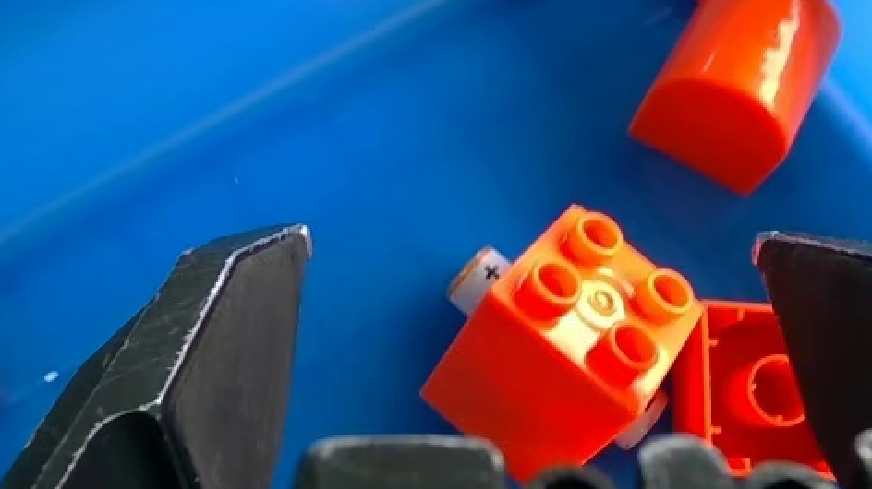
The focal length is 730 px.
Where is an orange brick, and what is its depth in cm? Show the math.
Position in the image: (560, 338)
Endpoints: (486, 286), (643, 412)
Apparent size = sqrt((643 - 486)**2 + (412 - 286)**2) = 201 px
Physical size ~ 3.2 cm
Depth = focal length * physical size / apparent size = 730 * 3.2 / 201 = 11.6 cm
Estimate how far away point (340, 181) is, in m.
0.160
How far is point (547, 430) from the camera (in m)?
0.126
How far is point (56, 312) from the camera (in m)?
0.146
